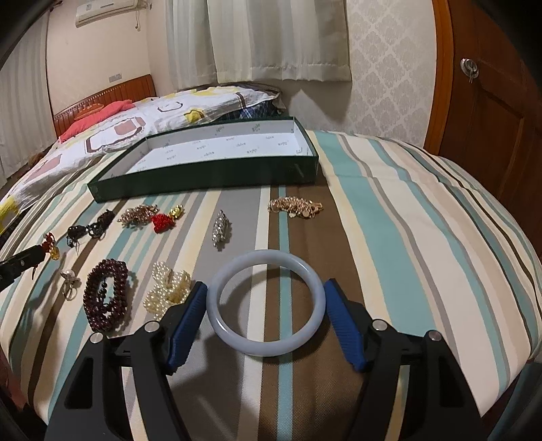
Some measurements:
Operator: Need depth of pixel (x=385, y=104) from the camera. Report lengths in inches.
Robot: 22.5 inches
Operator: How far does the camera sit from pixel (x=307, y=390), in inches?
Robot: 3.4 inches
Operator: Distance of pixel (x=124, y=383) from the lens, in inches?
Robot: 3.2 inches
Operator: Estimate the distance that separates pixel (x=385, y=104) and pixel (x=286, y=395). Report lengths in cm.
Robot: 87.2 centimetres
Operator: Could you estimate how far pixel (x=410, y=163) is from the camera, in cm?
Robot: 28.9 centimetres
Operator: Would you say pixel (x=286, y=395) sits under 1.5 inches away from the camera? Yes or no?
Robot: no
